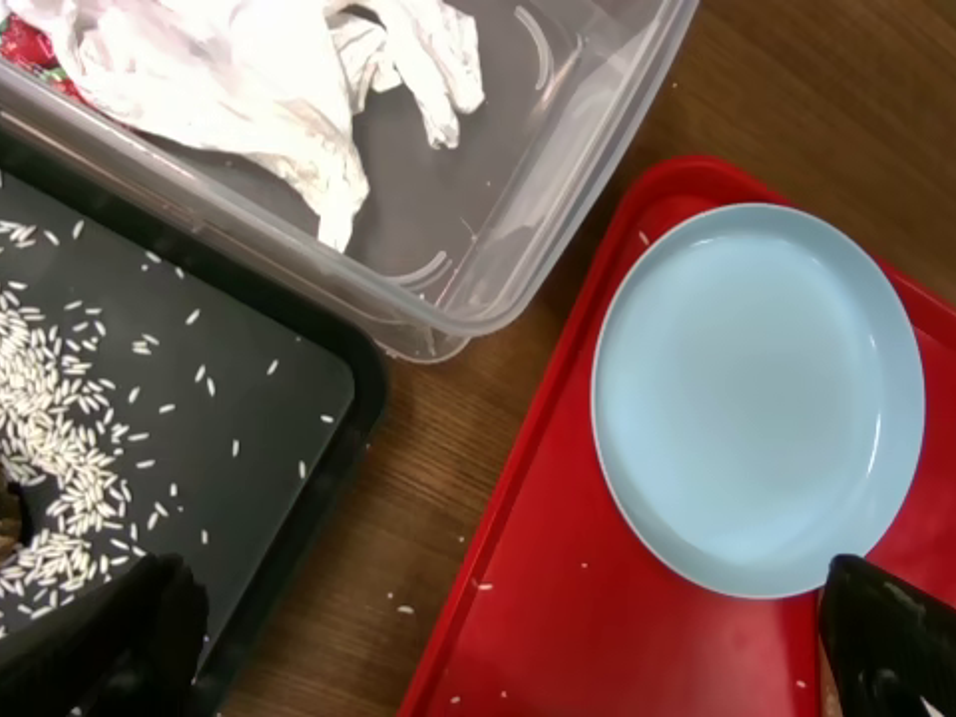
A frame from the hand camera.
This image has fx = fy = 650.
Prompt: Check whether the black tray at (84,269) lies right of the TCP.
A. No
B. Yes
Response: A

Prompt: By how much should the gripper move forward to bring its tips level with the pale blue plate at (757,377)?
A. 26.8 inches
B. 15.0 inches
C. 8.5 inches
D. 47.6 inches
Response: C

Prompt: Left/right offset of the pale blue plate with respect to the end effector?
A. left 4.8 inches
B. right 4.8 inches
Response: B

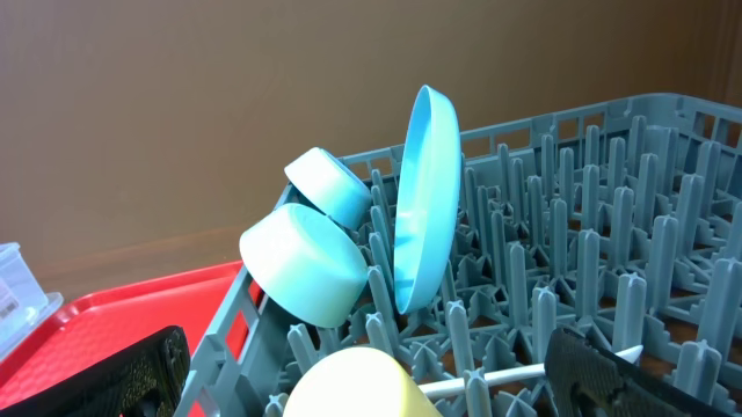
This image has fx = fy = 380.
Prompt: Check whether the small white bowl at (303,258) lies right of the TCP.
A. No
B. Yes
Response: A

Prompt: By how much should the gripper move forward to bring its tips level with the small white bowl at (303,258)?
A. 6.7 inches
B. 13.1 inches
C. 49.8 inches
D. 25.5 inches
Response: A

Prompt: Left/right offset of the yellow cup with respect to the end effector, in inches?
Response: left 0.2 inches

